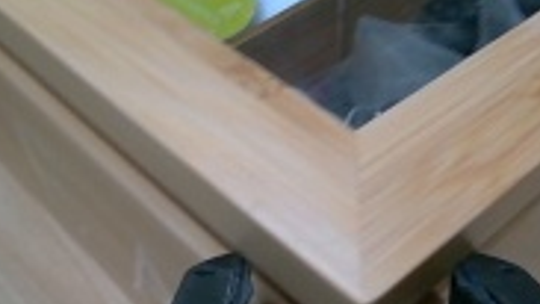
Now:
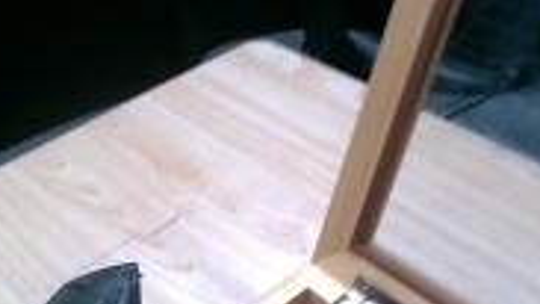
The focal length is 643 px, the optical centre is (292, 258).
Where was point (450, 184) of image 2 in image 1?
out of view
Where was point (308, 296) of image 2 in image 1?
out of view
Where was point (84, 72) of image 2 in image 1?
out of view
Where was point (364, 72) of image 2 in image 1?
out of view
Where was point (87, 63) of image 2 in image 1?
out of view
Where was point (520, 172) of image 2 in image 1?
out of view
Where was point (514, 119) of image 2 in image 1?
out of view
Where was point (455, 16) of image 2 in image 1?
out of view
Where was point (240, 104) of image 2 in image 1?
out of view
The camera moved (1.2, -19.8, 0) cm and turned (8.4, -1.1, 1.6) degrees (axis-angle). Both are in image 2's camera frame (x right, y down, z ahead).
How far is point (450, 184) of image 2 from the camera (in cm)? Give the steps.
Same point in image 1: out of view, so can't triangulate
Depth by eye ≈ 27.6 cm
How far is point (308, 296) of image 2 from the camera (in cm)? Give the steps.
Same point in image 1: out of view, so can't triangulate
Depth by eye ≈ 30.8 cm
